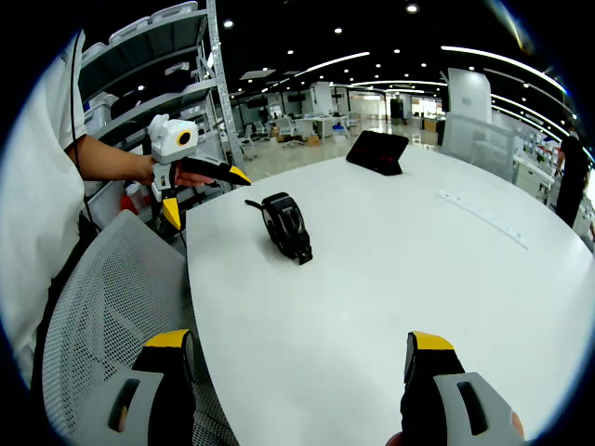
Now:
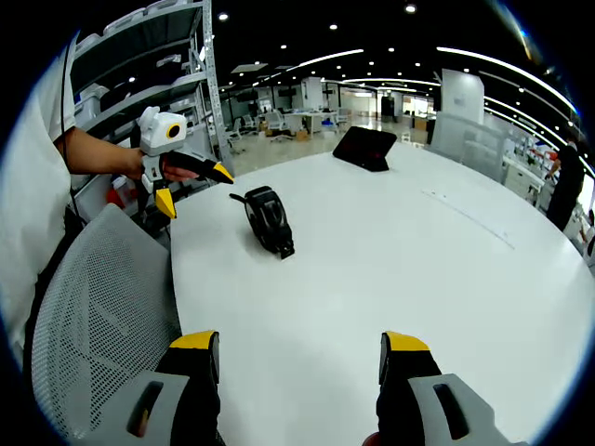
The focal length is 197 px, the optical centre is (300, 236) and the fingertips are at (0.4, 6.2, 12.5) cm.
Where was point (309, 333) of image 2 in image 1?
[328, 336]
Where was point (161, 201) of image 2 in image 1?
[167, 211]
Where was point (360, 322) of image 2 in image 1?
[379, 325]
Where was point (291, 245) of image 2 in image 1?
[309, 250]
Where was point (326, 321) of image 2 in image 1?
[345, 324]
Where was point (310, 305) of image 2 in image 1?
[329, 309]
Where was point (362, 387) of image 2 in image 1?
[380, 389]
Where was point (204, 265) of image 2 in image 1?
[222, 271]
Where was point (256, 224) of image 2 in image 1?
[273, 230]
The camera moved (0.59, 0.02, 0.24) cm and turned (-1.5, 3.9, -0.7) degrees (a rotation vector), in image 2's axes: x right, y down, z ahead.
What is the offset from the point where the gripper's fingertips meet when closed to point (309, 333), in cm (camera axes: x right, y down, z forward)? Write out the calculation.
Match in image 1: (328, 336)
Lens distortion: small
With the camera's turn undone = (328, 336) rotated by (1.5, -3.9, 0.7) degrees = (313, 329)
Disparity in x = 313 - 309 = 4 px, too small to triangulate
Depth ≈ 18.8 cm
Right of the camera ≈ 0.9 cm
Down from the camera ≈ 10.1 cm
Offset = (right, down, depth) - fingertips = (0.9, 10.1, 18.8) - (0.4, 6.2, 12.5) = (0.5, 3.9, 6.3) cm
Would the fingertips close on that exact spot? no
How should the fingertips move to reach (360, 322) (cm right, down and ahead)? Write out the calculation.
Match in image 1: (379, 325)
Lens distortion: too large to triangulate
Depth ≈ 19.0 cm
Right of the camera ≈ 6.4 cm
Down from the camera ≈ 9.3 cm
Offset = (right, down, depth) - fingertips = (6.4, 9.3, 19.0) - (0.4, 6.2, 12.5) = (6.0, 3.1, 6.5) cm
Would the fingertips close on that exact spot? no
